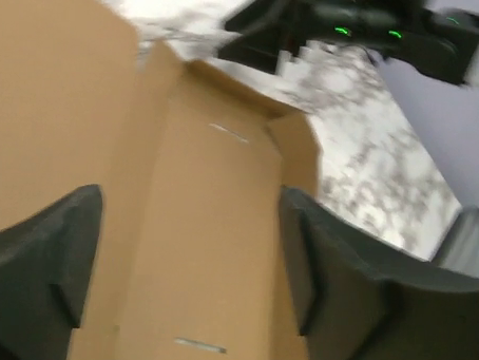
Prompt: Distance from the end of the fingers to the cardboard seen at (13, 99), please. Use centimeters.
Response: 27.6

